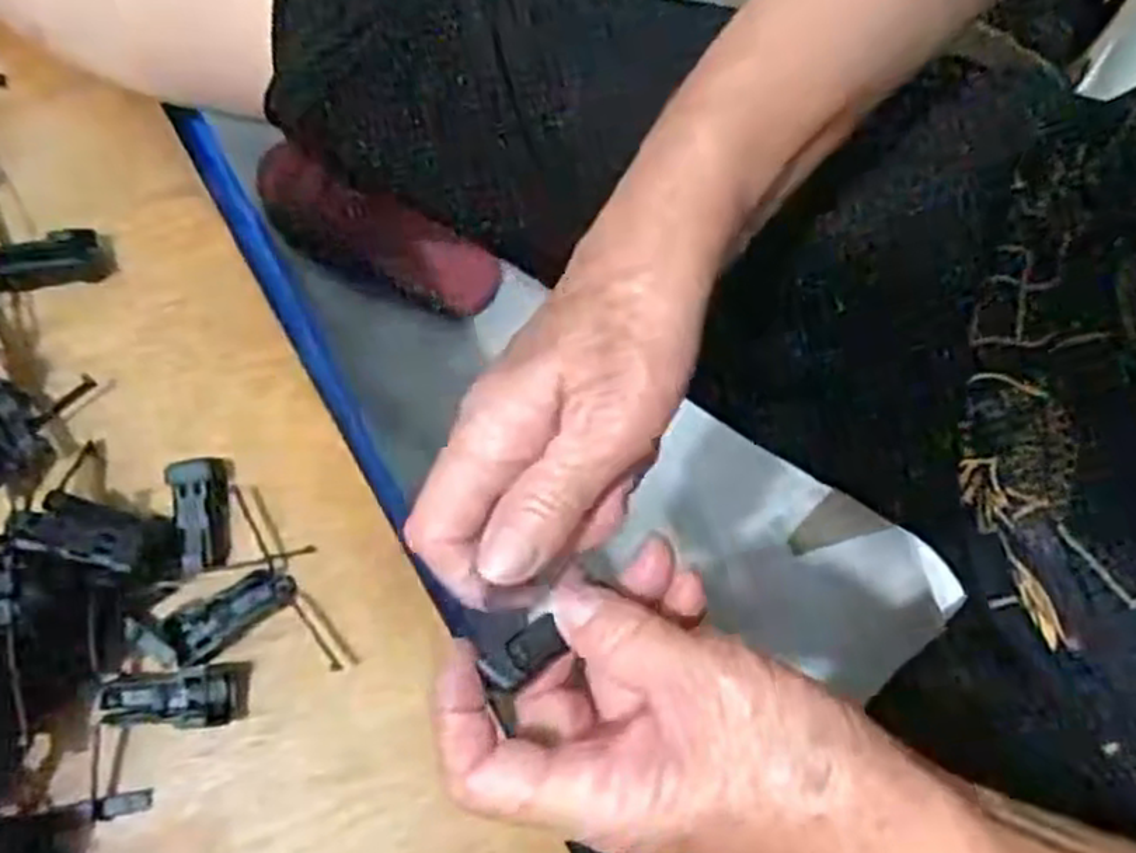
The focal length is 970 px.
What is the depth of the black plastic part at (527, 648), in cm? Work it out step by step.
Endpoints: (484, 682), (557, 628)
True span ≈ 2.7 cm
Span in the image = sqrt((557 - 484)^2 + (682 - 628)^2) = 91 px
Distance = focal length * true span / span in the image = 970 * 2.7 / 91 = 28.8 cm
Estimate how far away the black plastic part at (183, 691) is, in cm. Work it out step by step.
Endpoints: (96, 705), (248, 694)
True span ≈ 5.7 cm
Span in the image = sqrt((248 - 96)^2 + (705 - 694)^2) = 152 px
Distance = focal length * true span / span in the image = 970 * 5.7 / 152 = 36.4 cm
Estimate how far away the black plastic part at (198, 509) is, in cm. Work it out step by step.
Endpoints: (195, 458), (215, 568)
True span ≈ 4.5 cm
Span in the image = sqrt((215 - 195)^2 + (568 - 458)^2) = 112 px
Distance = focal length * true span / span in the image = 970 * 4.5 / 112 = 39.0 cm
